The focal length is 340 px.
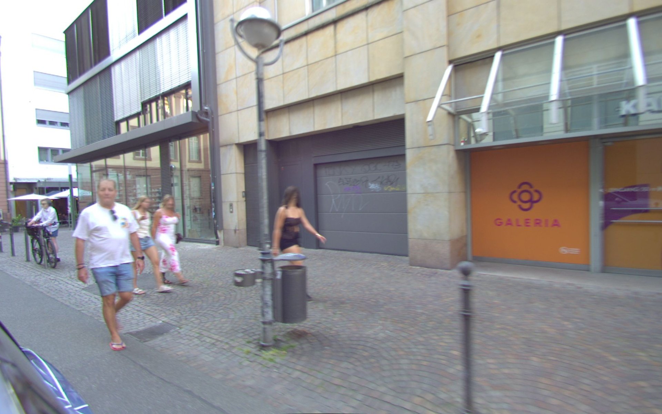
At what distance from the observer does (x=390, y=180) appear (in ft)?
26.1

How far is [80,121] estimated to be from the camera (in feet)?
59.5

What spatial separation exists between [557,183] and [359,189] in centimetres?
408

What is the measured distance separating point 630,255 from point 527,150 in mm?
2353

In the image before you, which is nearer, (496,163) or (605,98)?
(605,98)

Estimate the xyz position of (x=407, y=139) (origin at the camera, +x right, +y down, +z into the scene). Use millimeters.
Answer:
(1638, -1292, 6876)

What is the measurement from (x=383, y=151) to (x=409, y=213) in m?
1.51

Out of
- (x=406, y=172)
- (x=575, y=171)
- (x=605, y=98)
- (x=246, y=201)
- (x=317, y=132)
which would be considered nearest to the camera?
(x=605, y=98)

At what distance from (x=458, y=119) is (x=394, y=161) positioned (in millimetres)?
1783

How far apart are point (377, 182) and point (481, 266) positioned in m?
2.90

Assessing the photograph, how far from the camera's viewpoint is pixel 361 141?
27.6 ft

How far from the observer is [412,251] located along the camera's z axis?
696 cm

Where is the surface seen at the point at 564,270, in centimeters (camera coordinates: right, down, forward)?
(434, 114, 626)

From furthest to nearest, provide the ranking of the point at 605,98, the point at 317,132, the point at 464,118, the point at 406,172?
the point at 317,132 → the point at 406,172 → the point at 464,118 → the point at 605,98

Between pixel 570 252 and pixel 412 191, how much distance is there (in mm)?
2955

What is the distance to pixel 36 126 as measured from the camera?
26.6 m

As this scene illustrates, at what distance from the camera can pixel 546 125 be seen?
5810 mm

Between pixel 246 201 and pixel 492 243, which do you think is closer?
pixel 492 243

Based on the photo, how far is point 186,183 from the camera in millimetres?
12826

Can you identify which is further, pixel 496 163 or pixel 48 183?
pixel 48 183

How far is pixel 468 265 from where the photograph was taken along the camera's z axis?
22.9 ft

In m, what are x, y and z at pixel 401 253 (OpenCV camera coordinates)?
(1.76, 1.06, 8.00)

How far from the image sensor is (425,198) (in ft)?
22.2
